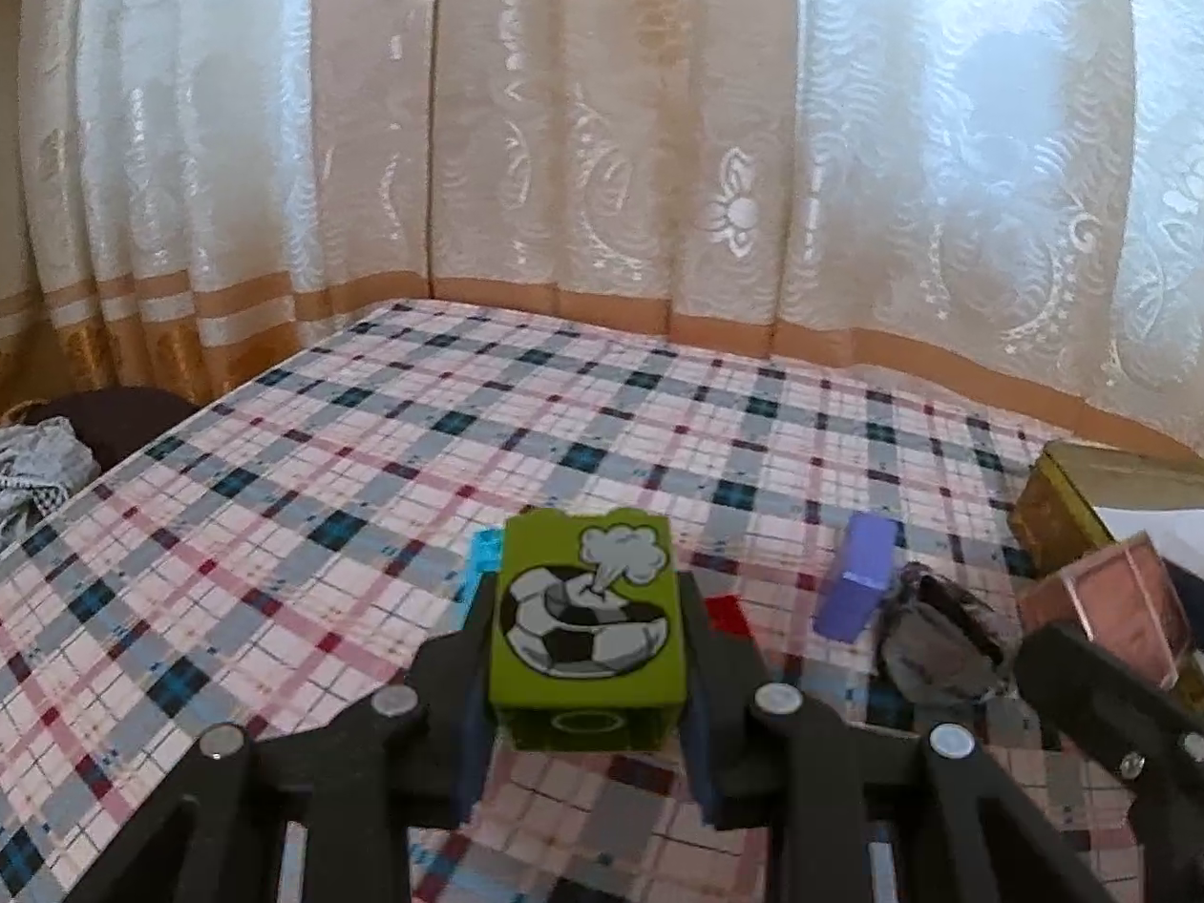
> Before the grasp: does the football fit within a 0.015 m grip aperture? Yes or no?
no
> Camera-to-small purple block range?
0.190 m
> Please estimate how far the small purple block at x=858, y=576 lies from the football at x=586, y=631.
0.140 m
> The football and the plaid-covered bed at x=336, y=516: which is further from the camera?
the plaid-covered bed
